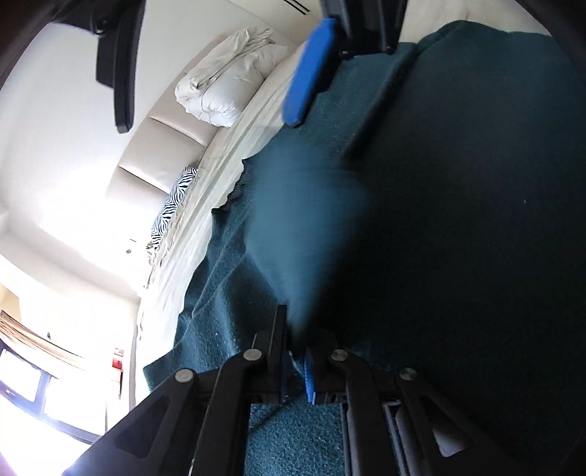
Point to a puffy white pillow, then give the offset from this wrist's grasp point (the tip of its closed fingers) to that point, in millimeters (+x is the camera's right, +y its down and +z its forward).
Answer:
(223, 81), offset (-354, -906, 720)

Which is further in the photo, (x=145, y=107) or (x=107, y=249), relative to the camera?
(x=107, y=249)

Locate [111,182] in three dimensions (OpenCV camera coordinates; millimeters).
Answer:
(-1466, -563, 1295)

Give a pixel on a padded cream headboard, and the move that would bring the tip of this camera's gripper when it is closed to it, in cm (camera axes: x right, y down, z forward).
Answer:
[154,154], offset (-105.6, -78.1, 121.0)

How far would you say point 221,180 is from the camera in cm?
42.0

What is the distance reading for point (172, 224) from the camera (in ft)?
3.50

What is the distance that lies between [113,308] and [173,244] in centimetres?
165.7

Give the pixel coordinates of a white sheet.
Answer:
(234, 154)

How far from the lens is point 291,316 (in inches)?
4.21

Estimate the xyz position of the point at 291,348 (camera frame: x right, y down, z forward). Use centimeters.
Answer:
(-0.1, 4.3, 9.4)

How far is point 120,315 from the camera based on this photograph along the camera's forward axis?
1.54 meters

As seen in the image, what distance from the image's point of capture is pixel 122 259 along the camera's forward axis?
164.6 centimetres

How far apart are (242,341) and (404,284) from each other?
0.10 meters

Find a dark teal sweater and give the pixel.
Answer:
(457, 205)

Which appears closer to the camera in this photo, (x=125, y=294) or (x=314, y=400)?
(x=314, y=400)

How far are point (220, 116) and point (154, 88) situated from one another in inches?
35.70

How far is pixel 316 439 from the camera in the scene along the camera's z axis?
0.293 feet

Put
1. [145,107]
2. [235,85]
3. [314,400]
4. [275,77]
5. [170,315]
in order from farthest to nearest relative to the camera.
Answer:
[145,107] → [235,85] → [275,77] → [170,315] → [314,400]

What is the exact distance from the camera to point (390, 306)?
3.77 inches

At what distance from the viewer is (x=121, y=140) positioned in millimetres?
1230

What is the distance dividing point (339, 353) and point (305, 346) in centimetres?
1.8
